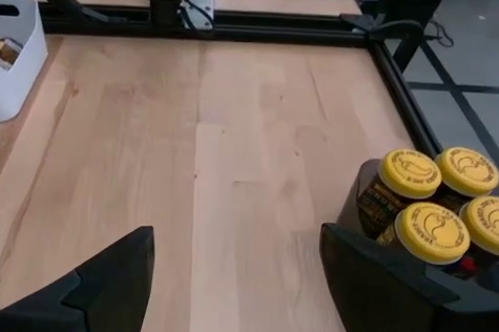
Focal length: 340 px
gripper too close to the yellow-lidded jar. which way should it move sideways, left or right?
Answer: left
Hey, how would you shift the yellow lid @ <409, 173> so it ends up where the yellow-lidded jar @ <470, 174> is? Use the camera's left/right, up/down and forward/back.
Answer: 5.4 centimetres right; 0.1 centimetres down; 0.2 centimetres forward
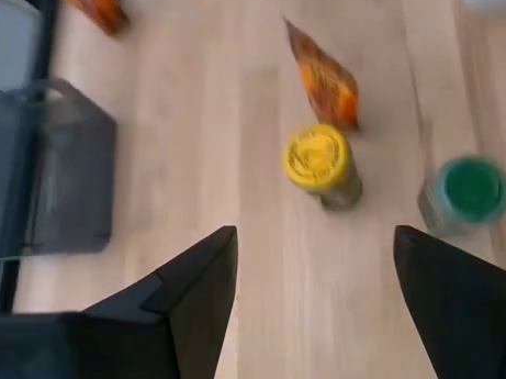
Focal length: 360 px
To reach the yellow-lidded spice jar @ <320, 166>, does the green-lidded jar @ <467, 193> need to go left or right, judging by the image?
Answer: left
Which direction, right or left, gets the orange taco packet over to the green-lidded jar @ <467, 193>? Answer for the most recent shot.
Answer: right
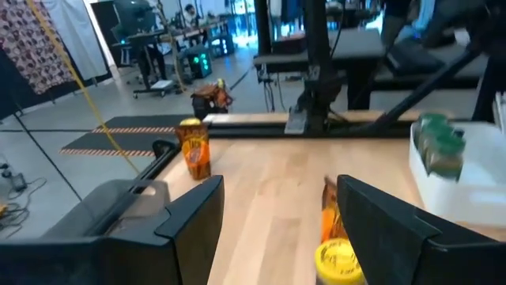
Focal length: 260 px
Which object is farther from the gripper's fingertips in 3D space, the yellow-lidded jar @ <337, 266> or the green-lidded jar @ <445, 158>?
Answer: the green-lidded jar
